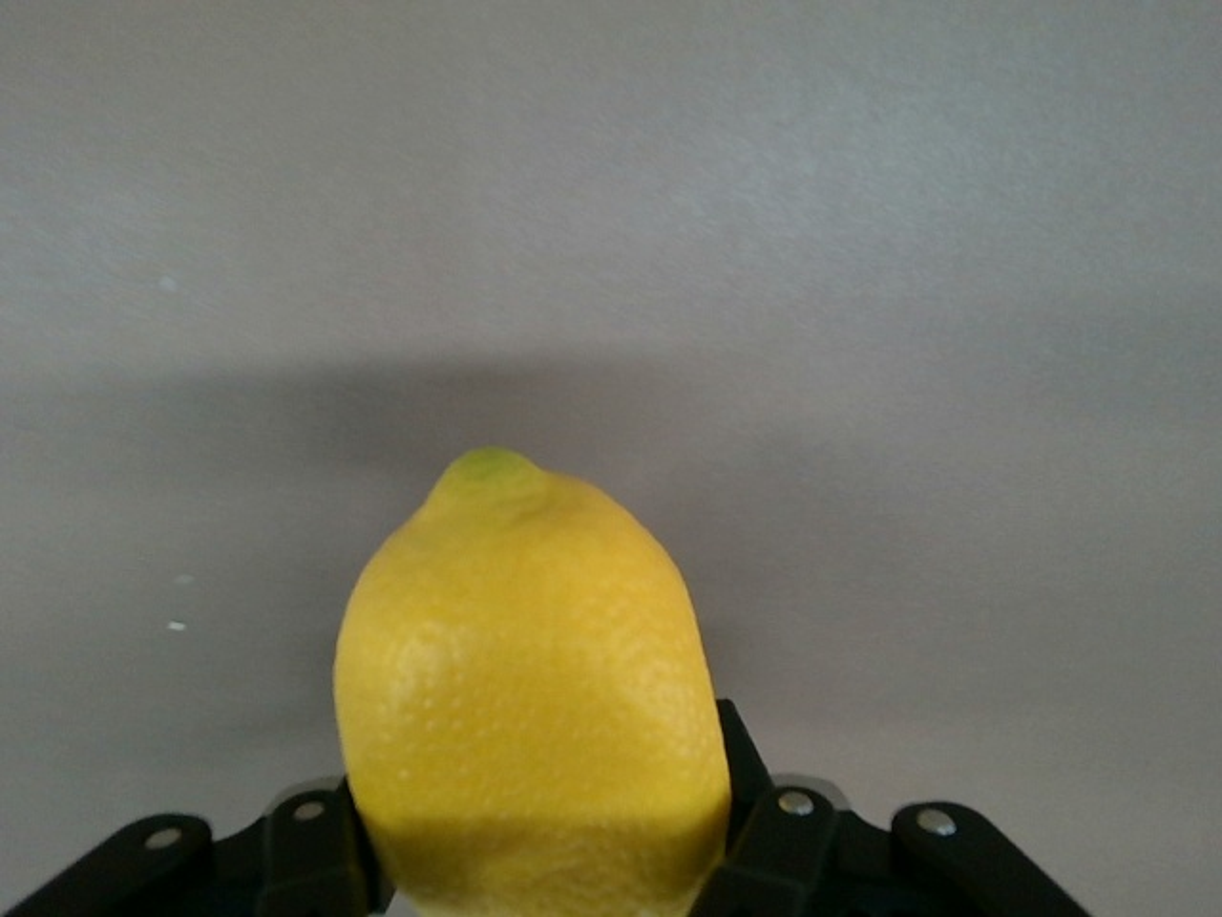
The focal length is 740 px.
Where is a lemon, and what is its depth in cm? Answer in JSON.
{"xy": [527, 707], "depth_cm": 10.2}
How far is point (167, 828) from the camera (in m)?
0.11
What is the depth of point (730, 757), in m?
0.13
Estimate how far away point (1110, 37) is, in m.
0.18
